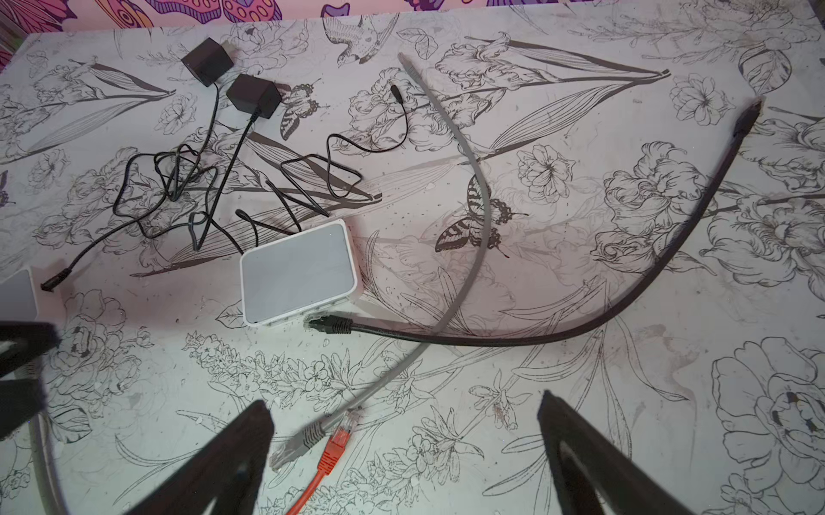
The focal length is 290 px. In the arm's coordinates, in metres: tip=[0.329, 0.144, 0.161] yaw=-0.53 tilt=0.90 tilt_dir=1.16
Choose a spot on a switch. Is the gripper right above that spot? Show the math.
Switch: at (297, 274)
Spot straight below the gripper: (430, 399)
Error right in the image ≈ -0.111 m
Error up in the image ≈ 0.096 m
Image right, in the arm's axes = (cos(yaw), sin(yaw)) = (cos(-0.53), sin(-0.53)) = (0.863, -0.506)
Image up, in the arm's axes = (-sin(yaw), cos(yaw)) = (0.506, 0.863)
Move = error right × image right + error up × image up = -0.111 × (0.863, -0.506) + 0.096 × (0.506, 0.863) = (-0.047, 0.139) m
Goal = tip + move = (0.329, 0.144) + (-0.047, 0.139) = (0.282, 0.283) m
Length of the move = √((-0.047)² + 0.139²) = 0.147 m
Lined up (within 0.02 m)? 0.147 ≥ 0.02, so no
